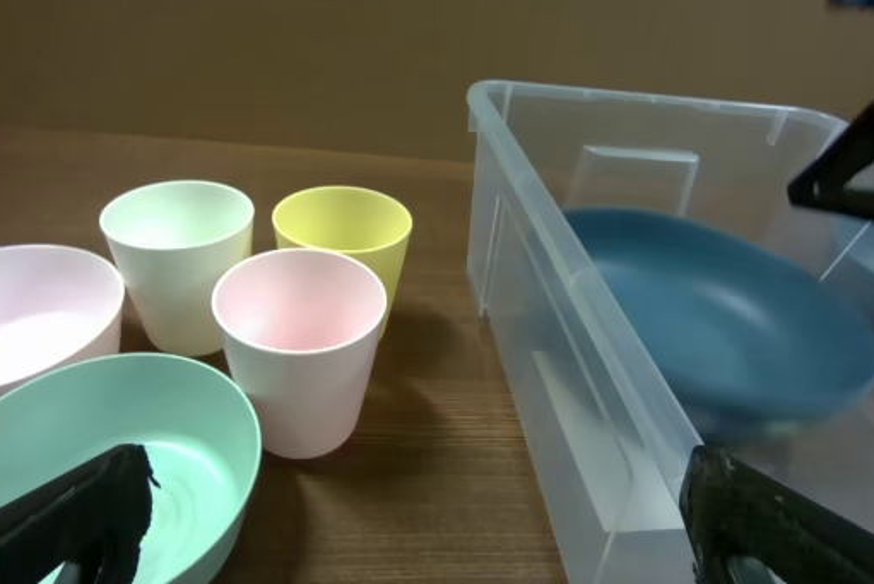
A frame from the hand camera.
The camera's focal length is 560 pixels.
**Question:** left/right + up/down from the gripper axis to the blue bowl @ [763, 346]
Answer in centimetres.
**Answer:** Aligning the claw with the blue bowl @ [763, 346] in the end effector's frame takes 21.1 centimetres to the right and 11.6 centimetres down.

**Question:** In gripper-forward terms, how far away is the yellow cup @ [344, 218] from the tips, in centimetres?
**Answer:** The approach depth from the fingertips to the yellow cup @ [344, 218] is about 25.1 centimetres.

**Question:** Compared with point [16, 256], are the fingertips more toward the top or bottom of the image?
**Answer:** The fingertips are nearer the bottom of the image than point [16, 256].

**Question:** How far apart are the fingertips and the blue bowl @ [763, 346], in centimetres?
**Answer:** The gap from the gripper tips to the blue bowl @ [763, 346] is around 32.3 centimetres.

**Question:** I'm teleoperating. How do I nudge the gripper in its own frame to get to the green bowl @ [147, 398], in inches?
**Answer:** Measured from the fingertips in the gripper's own frame, the green bowl @ [147, 398] lies 5.1 inches to the left, 3.7 inches down and 5.4 inches forward.

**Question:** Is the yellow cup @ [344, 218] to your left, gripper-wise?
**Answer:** Yes.

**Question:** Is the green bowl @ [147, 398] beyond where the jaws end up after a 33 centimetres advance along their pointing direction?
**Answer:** No.

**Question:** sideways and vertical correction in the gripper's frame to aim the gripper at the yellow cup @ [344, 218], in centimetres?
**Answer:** To center the yellow cup @ [344, 218] on the tool axis, the gripper moves 4.7 centimetres to the left and 4.6 centimetres down.

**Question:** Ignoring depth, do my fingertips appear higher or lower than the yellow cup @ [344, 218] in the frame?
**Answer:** In the frame, the fingertips appear lower than the yellow cup @ [344, 218].

